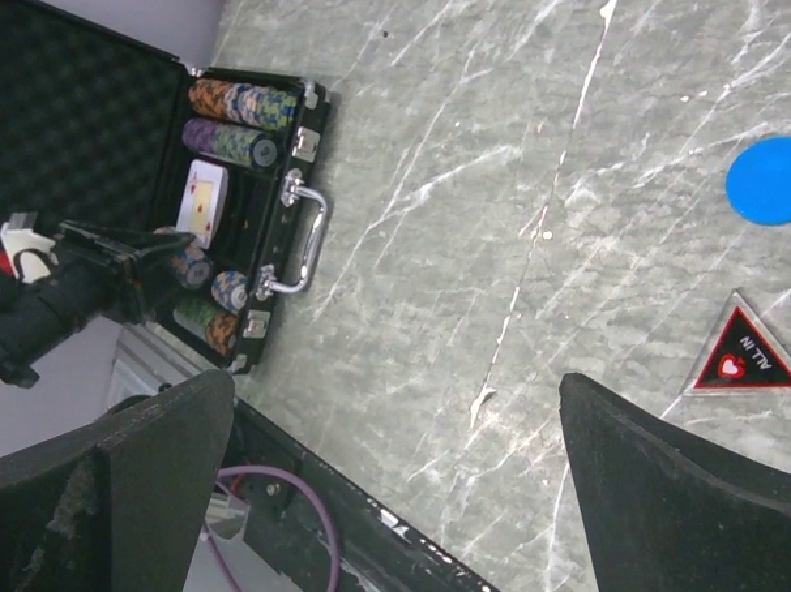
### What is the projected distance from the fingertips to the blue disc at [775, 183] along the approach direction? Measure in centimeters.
Roughly 18.2 cm.

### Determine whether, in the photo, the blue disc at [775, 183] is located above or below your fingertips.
In the photo, the blue disc at [775, 183] is above the fingertips.

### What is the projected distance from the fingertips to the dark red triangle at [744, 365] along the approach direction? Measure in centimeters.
Roughly 10.4 cm.

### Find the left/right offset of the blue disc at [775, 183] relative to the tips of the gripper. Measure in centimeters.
Estimate: 21.2 cm to the right.

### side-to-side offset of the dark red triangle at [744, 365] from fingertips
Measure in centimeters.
Roughly 19.6 cm to the right for the dark red triangle at [744, 365].

